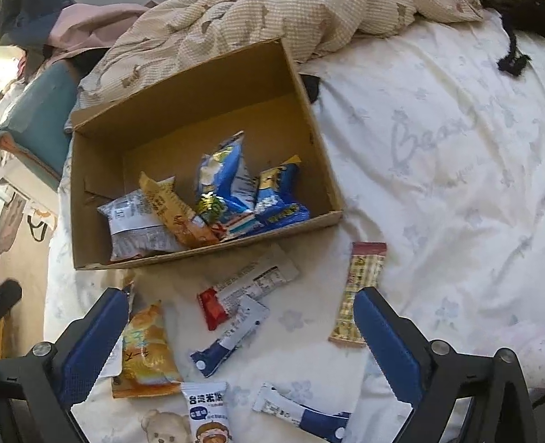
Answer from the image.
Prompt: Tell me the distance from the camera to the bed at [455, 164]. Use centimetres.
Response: approximately 25.8 cm

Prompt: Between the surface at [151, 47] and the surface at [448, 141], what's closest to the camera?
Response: the surface at [448, 141]

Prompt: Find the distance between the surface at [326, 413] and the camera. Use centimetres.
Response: approximately 19.4 cm

